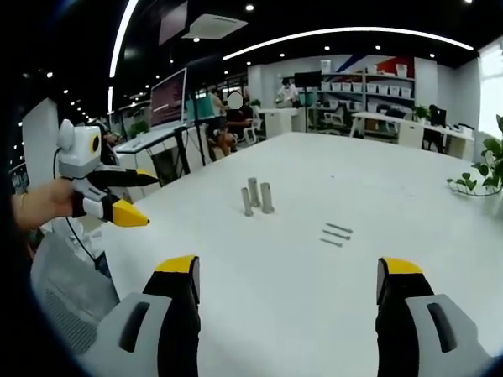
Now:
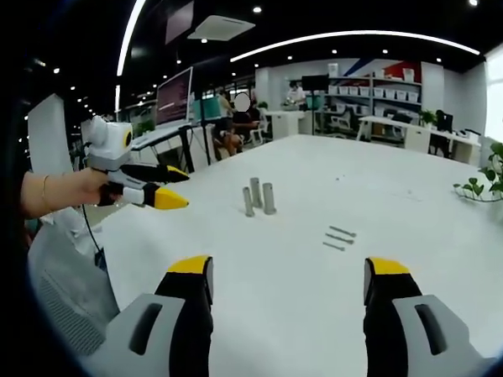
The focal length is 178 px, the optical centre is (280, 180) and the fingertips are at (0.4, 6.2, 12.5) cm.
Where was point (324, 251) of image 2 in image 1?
[321, 248]
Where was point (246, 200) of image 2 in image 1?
[245, 200]
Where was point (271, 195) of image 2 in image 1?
[269, 194]
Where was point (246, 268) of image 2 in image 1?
[246, 266]
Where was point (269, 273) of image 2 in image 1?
[269, 270]
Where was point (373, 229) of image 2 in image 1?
[369, 224]
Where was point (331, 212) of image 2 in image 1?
[326, 208]
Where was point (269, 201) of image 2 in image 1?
[267, 200]
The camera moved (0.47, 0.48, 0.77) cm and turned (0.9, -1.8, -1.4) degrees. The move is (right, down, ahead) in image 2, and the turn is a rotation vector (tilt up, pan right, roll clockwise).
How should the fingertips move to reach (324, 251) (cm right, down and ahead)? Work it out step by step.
Same point in image 1: (321, 248)
Lens distortion: small
Corrected for the turn = (321, 248) rotated by (-0.9, 1.8, 1.4) degrees = (325, 253)
Shift in y = 253 − 251 = 2 px, too small to triangulate
Depth by eye ≈ 25.9 cm
Right of the camera ≈ 7.0 cm
Down from the camera ≈ 11.3 cm
From the fingertips = (right, down, depth) − fingertips = (7.0, 11.3, 25.9) − (0.4, 6.2, 12.5) = (6.6, 5.1, 13.4) cm
If I closed now, would that point be between the fingertips? no
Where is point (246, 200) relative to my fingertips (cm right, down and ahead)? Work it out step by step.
Same point in image 1: (245, 200)
Lens distortion: small
Corrected for the turn = (245, 200) rotated by (-0.9, 1.8, 1.4) degrees = (250, 202)
Shift in x = 250 − 246 = 4 px, too small to triangulate
Depth by eye ≈ 35.9 cm
Right of the camera = (x − centre x) × depth ÷ focal length = (246 − 280) × 35.9 ÷ 178 = -6.9 cm
Down from the camera = (y − centre y) × depth ÷ focal length = (200 − 180) × 35.9 ÷ 178 = 4.0 cm
From the fingertips = (right, down, depth) − fingertips = (-6.9, 4.0, 35.9) − (0.4, 6.2, 12.5) = (-7.3, -2.2, 23.4) cm
If I closed now, would that point be between the fingertips? no
